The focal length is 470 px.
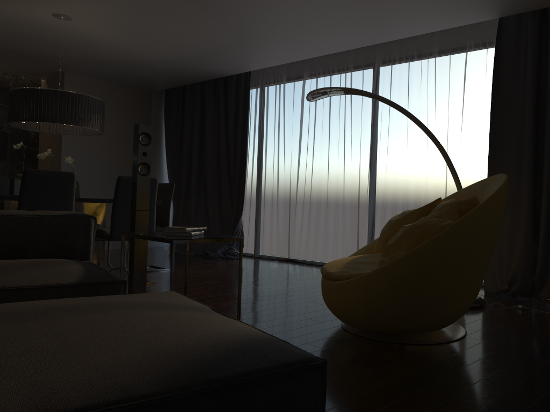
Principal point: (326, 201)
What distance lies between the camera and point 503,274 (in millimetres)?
4268

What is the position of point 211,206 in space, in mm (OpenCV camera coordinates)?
(-1701, 73, 6983)

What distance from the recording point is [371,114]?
5631mm

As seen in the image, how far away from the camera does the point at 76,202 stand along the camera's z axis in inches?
181

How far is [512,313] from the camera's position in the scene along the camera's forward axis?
11.7ft

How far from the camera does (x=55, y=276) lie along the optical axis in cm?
210

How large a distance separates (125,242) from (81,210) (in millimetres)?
520

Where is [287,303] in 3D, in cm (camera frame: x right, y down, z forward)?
(-31, 79, 363)

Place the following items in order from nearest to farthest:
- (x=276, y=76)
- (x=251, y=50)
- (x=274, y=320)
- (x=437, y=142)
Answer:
(x=274, y=320) → (x=437, y=142) → (x=251, y=50) → (x=276, y=76)

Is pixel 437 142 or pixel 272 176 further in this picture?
pixel 272 176

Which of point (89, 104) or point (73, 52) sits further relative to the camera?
point (73, 52)

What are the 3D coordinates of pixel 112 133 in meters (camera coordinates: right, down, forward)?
(-3.21, -1.02, 7.07)

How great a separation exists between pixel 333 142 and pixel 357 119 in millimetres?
439

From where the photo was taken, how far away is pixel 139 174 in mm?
3164

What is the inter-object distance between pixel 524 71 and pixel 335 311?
9.68 ft

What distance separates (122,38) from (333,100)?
2.48 meters

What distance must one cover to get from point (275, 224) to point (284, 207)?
0.28 meters

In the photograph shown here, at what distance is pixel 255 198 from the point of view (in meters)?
6.73

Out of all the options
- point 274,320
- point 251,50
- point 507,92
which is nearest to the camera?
point 274,320

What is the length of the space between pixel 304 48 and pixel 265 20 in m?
0.83

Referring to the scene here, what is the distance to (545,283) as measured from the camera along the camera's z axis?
4.20 meters

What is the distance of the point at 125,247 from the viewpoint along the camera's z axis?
4.83 metres

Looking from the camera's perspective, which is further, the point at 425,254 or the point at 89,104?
the point at 89,104
